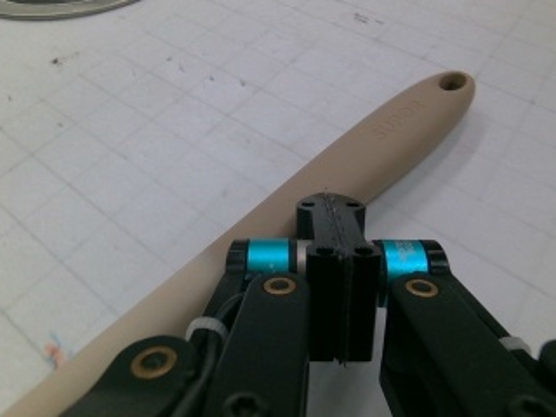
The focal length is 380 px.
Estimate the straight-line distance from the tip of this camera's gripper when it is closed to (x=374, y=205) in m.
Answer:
0.02

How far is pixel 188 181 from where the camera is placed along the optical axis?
13.5 cm

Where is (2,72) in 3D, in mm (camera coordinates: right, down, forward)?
(-125, -62, 175)

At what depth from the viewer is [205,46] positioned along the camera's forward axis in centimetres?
17.9

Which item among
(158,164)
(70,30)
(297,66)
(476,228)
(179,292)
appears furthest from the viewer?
(70,30)

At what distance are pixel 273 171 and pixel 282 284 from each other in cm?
7.2

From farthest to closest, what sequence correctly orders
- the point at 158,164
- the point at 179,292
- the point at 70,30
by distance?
1. the point at 70,30
2. the point at 158,164
3. the point at 179,292

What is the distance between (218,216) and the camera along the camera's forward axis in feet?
0.42

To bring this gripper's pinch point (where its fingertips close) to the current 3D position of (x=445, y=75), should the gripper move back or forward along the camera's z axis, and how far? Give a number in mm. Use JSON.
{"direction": "forward", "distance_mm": 25}

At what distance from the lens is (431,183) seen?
0.13m

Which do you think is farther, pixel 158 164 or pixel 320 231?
pixel 158 164

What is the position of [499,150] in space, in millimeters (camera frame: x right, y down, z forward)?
(83, -22, 137)

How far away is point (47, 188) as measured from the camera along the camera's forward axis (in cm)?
13.6

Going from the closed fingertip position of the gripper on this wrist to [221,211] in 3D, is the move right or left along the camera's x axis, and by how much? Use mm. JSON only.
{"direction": "left", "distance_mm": 32}

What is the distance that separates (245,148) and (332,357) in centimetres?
8.8

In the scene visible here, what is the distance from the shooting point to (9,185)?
0.14m

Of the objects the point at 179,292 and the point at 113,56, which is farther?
the point at 113,56

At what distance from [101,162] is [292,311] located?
4.38 inches

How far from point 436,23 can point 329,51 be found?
0.192 ft

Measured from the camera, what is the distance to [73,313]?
0.11 meters

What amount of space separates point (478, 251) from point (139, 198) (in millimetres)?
113

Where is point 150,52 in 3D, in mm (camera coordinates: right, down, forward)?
(-59, -73, 178)

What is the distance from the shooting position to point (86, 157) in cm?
14.4

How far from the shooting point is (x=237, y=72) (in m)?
0.17

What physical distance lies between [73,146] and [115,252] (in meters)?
0.05

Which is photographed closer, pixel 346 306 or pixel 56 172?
pixel 346 306

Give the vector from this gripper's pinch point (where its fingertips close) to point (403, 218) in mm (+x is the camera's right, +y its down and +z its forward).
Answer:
(28, -4, 10)
